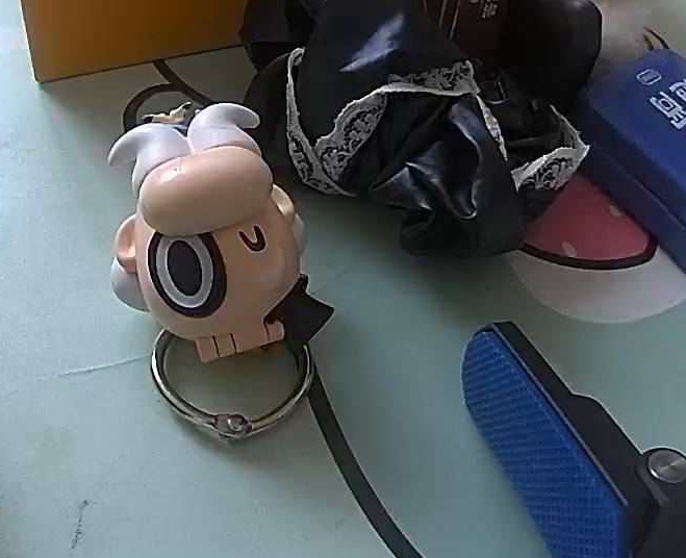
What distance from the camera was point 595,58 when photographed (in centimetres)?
16.1

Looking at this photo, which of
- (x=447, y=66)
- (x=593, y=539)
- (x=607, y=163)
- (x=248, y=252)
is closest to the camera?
(x=593, y=539)

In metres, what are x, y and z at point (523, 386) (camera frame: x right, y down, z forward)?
(0.029, 0.018, 0.100)

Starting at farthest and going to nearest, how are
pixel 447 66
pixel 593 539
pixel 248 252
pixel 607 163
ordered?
1. pixel 607 163
2. pixel 447 66
3. pixel 248 252
4. pixel 593 539

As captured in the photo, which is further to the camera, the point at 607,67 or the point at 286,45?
the point at 607,67

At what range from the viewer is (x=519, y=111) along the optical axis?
0.463 feet

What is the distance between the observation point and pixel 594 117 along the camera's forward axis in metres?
0.158

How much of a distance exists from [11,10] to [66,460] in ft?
0.507

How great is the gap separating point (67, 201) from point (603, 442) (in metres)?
0.118

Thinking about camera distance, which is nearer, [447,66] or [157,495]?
[157,495]

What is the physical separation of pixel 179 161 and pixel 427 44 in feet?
0.189

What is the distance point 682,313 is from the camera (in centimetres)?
14.6

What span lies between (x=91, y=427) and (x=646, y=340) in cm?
12.0

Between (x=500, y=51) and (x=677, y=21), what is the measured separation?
0.158 metres

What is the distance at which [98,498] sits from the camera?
0.098 metres

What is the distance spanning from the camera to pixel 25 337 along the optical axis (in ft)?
0.366

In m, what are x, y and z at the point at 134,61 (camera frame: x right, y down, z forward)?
(-0.058, -0.060, 0.165)

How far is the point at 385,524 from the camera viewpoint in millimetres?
106

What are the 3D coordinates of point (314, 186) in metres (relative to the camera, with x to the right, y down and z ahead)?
(-0.006, -0.021, 0.143)

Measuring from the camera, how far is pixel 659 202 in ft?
0.493

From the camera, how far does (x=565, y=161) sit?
0.138 meters

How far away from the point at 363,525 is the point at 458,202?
0.197 ft

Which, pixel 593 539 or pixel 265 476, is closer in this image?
pixel 593 539
